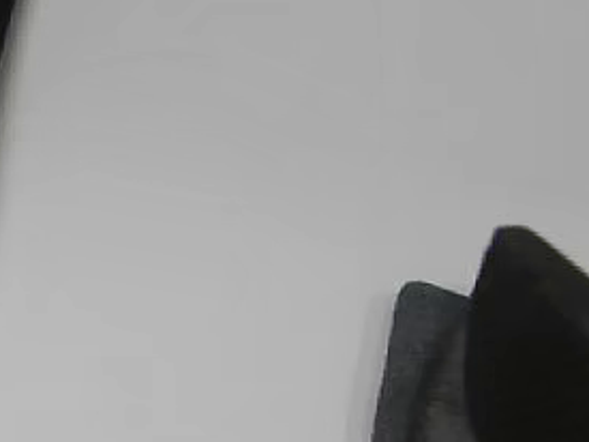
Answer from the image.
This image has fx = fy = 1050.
Estimate the camera's range to the spot at 238,74. Give it in centimeters. Just the number.
41.8

Estimate the camera's range to the spot at 247,76. Give it in centimeters. Just the number.
41.8

Estimate the camera's range to the spot at 236,3. Give it in centimeters. Just the number.
43.8

